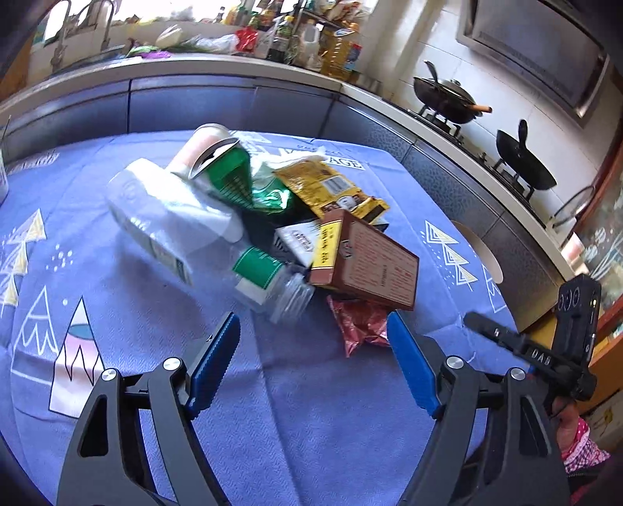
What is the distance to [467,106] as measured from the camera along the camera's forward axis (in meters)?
0.629

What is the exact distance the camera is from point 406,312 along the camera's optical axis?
24.7 cm

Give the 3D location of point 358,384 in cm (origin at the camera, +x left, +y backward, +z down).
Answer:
(-3.8, -18.0, 10.9)

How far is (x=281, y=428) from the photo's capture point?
0.454ft

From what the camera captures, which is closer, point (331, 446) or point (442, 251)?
point (331, 446)

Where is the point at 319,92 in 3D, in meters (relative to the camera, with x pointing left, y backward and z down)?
(-0.021, -0.754, -0.618)

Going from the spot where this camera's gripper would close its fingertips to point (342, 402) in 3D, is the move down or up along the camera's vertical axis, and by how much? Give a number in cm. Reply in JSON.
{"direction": "down", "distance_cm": 8.3}

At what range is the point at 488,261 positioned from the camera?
0.539m

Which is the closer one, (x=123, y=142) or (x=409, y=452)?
(x=409, y=452)

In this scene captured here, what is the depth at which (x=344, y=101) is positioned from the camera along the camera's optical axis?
2.635ft

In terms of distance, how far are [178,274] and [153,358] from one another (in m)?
0.068

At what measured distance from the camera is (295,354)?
0.592 ft

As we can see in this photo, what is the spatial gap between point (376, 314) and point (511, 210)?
0.640 meters

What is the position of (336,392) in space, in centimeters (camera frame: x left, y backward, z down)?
(-1.8, -17.0, 11.0)

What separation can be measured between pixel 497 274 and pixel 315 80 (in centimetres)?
84.2

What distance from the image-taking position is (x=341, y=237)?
173mm

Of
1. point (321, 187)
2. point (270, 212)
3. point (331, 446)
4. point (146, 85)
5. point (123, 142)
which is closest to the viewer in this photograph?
point (331, 446)

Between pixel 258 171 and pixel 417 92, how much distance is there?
910 mm

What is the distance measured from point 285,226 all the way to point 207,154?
3.83 inches

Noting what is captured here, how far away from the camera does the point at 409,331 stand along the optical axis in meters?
0.097

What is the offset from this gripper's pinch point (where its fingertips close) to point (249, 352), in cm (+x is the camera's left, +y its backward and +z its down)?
(4.8, -3.7, 3.8)

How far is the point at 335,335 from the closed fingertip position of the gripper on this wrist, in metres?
0.083

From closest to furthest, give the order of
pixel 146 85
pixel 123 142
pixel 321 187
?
pixel 321 187
pixel 123 142
pixel 146 85

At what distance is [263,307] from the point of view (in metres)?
0.161

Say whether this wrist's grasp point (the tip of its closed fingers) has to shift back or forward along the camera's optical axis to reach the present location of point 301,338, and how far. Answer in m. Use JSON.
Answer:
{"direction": "forward", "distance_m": 0.060}

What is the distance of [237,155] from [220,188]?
0.097ft

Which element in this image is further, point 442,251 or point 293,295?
point 442,251
